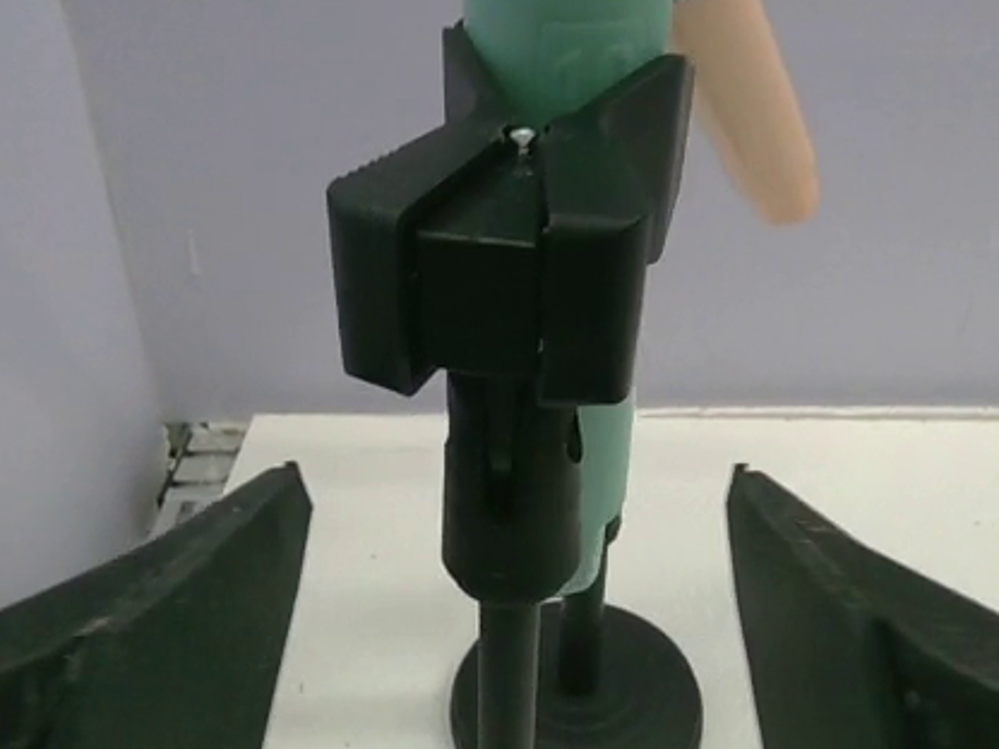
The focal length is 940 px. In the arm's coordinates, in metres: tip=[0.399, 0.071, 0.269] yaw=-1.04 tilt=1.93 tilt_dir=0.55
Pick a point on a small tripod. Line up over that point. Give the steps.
Small tripod: pixel (493, 246)
Where the gripper would land: (514, 629)
Error right in the image ≈ -0.003 m
Error up in the image ≈ -0.019 m (measured in the arm's xy plane; from this camera angle, the point appears above the landing spot)
Image right, in the arm's axes = (cos(yaw), sin(yaw)) = (cos(-1.04), sin(-1.04)) = (0.506, -0.862)
Image up, in the arm's axes = (-sin(yaw), cos(yaw)) = (0.862, 0.506)
Move = error right × image right + error up × image up = -0.003 × (0.506, -0.862) + (-0.019) × (0.862, 0.506) = (-0.018, -0.007) m
Target = tip + move = (0.399, 0.071) + (-0.018, -0.007) = (0.381, 0.064) m
Distance to move = √((-0.018)² + (-0.007)²) = 0.019 m
Lined up to begin with (within 0.02 m)? 0.019 < 0.02, so yes
